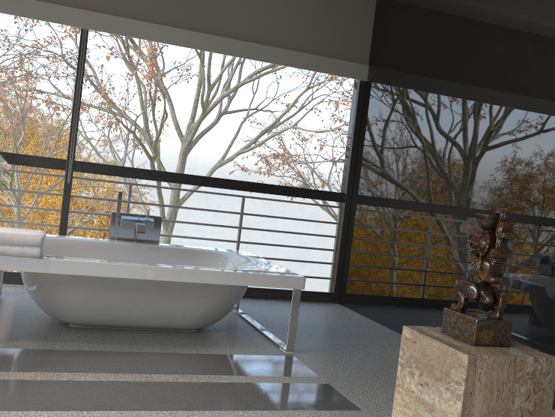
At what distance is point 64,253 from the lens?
487cm

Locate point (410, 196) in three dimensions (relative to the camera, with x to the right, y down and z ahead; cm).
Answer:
(109, -10, 543)

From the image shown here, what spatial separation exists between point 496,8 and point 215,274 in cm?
267

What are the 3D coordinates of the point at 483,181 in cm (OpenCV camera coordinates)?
(141, -18, 455)

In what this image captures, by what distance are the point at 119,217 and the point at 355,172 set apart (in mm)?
2378

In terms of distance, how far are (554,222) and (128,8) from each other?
383cm

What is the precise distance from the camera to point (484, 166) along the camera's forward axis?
15.0 feet

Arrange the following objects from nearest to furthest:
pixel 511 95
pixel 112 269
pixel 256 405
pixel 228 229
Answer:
1. pixel 256 405
2. pixel 112 269
3. pixel 511 95
4. pixel 228 229

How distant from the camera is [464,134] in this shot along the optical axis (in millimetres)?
4814

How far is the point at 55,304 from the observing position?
416 cm

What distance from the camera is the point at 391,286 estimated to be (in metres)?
5.58

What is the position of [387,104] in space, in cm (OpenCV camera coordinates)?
(99, -93, 597)

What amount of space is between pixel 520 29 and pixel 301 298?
319cm

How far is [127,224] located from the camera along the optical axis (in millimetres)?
5204

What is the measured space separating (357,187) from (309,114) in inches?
90.4

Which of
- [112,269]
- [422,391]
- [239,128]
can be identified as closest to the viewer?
[422,391]

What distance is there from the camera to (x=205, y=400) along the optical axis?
3211 mm

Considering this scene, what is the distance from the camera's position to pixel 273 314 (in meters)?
5.57

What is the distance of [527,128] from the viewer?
4187 millimetres

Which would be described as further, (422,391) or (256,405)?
(256,405)

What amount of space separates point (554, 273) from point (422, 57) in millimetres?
2350

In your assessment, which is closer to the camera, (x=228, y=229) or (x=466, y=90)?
(x=466, y=90)
